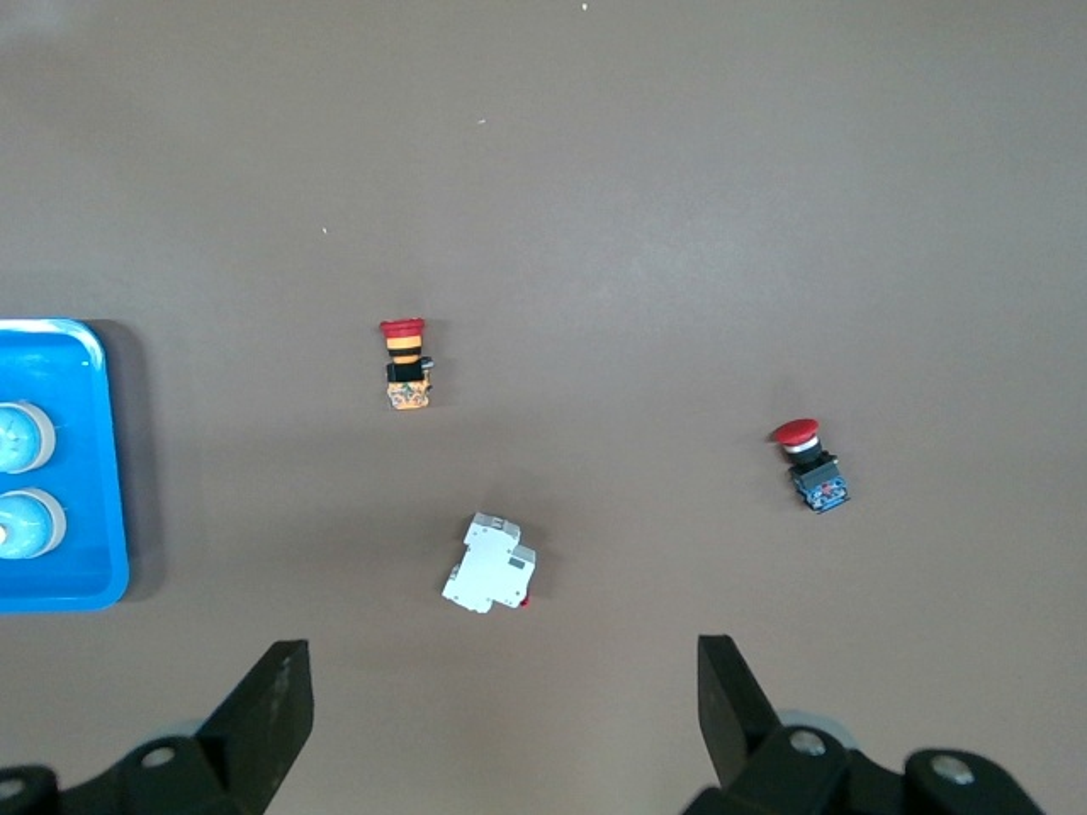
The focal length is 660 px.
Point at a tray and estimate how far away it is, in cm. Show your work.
Position in the image: (51, 357)
Opposite edges: (64, 320), (64, 610)
Apparent size = 610 - 320 = 290 px
Actual size ~ 26.4 cm
Depth = focal length * actual size / apparent size = 660 * 26.4 / 290 = 60.1 cm
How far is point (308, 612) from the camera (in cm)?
62.1
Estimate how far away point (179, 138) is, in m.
0.569
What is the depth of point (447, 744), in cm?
63.6
